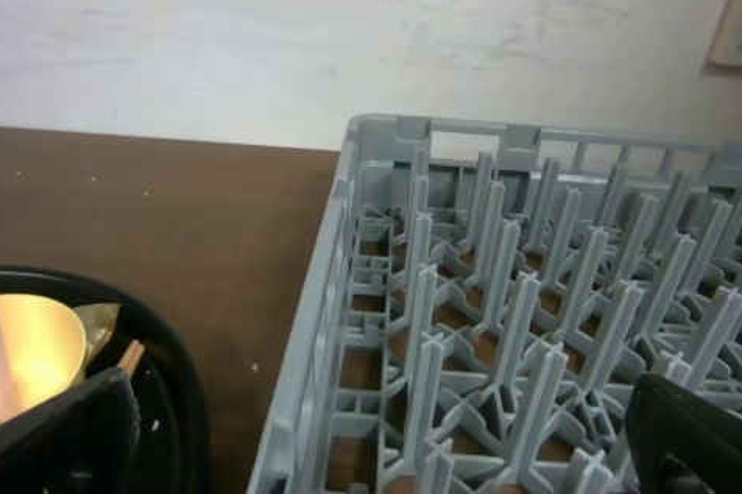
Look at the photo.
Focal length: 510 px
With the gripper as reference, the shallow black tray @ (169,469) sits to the left.
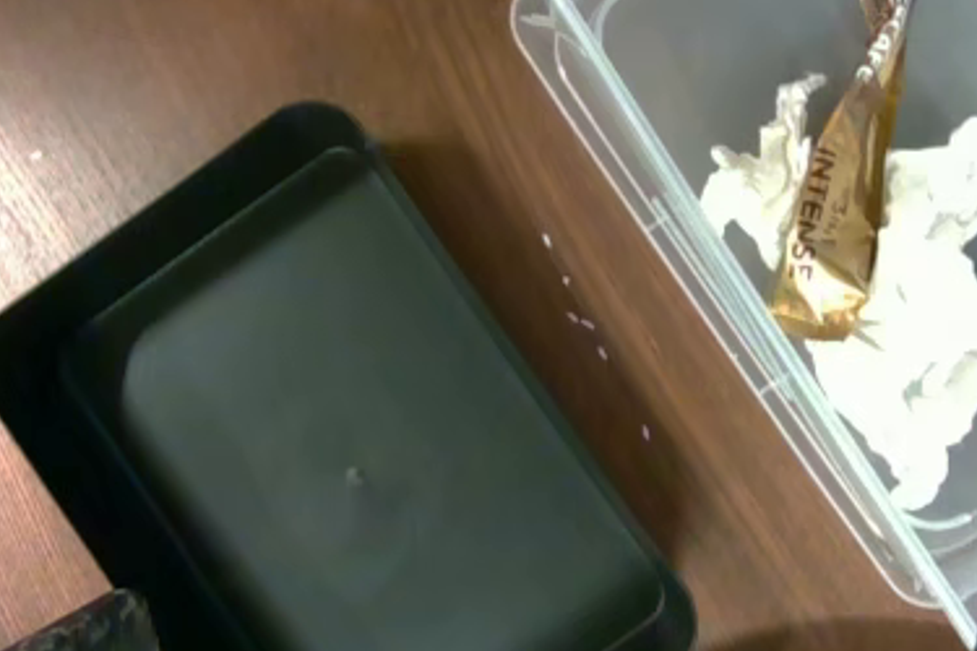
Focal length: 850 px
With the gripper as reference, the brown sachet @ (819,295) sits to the right.
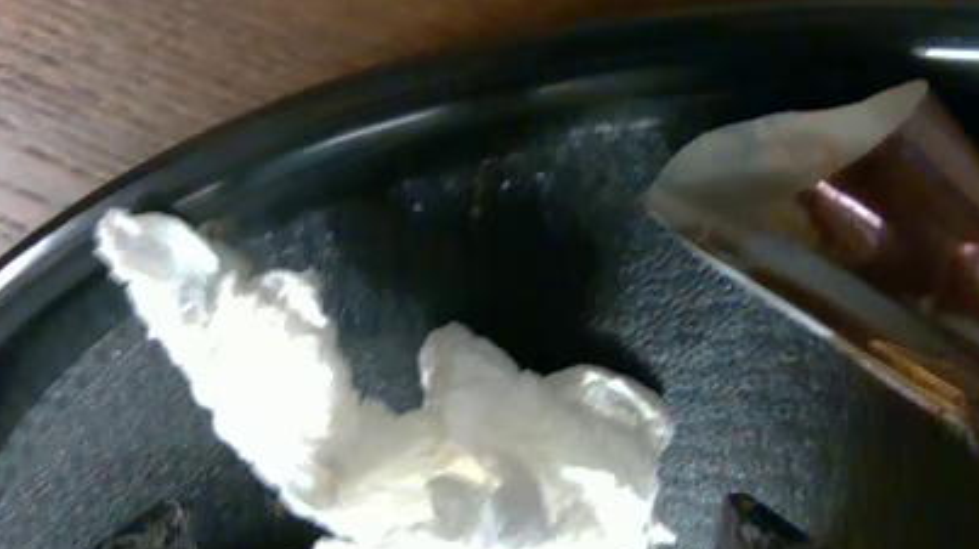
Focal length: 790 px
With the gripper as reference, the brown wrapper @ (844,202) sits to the right.
